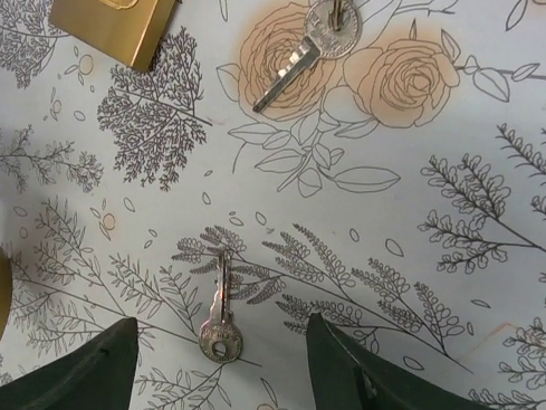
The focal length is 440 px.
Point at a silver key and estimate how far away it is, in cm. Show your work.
Position in the image: (220, 336)
Edge pixels: (221, 253), (221, 362)
Size in pixels = 362 - 253 = 109 px
Physical size ≈ 4.3 cm
Depth = focal length · physical size / size in pixels = 440 · 4.3 / 109 = 17.4 cm
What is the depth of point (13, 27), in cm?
22.0
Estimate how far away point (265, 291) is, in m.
0.161
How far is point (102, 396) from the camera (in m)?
0.108
